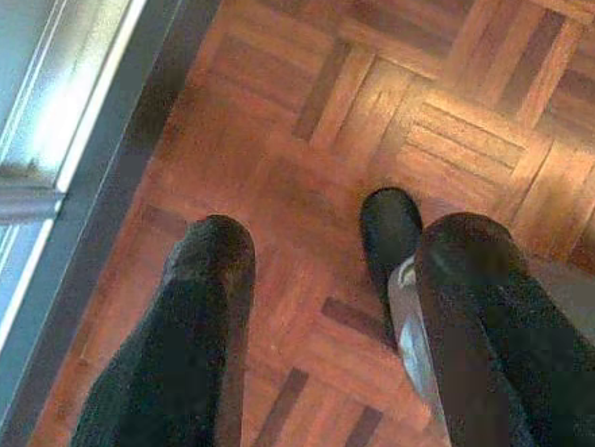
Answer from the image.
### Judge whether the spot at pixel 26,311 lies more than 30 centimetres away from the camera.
Yes

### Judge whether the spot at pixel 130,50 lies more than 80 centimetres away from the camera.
No

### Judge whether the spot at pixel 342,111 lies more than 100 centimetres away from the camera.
No

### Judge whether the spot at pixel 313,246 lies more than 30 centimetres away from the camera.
Yes

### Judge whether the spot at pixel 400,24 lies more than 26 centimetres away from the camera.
Yes

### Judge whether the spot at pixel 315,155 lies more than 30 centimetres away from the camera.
Yes

